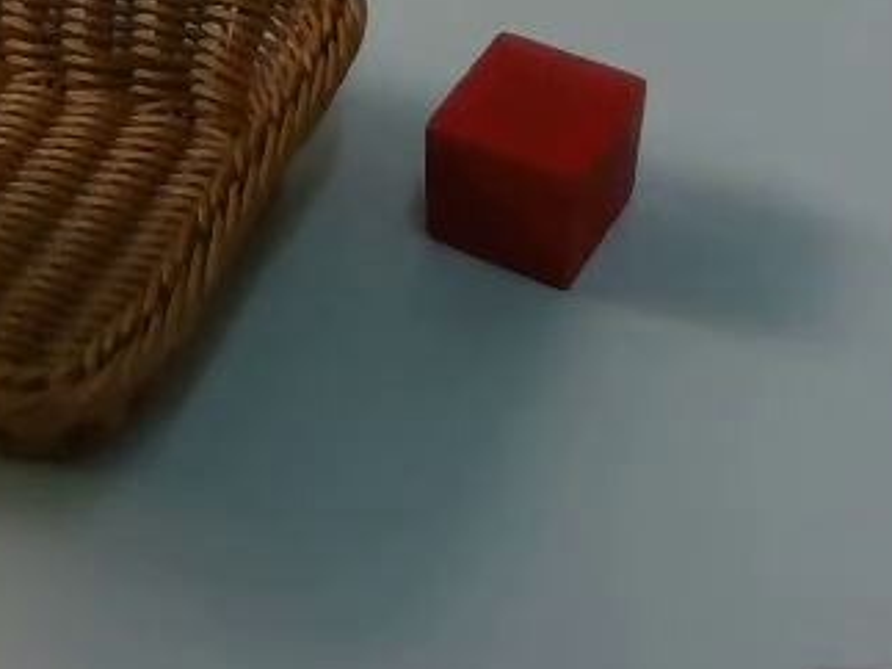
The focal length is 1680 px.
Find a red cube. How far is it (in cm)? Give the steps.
Position in the image: (531, 142)
Edge pixels: (491, 258), (569, 54)
Size in pixels = sqrt((569 - 491)**2 + (258 - 54)**2) = 218 px
Physical size ~ 6.5 cm
Distance = focal length * physical size / size in pixels = 1680 * 6.5 / 218 = 50.1 cm
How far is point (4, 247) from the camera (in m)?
0.533
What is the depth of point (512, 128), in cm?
48.8
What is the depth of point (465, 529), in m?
0.459
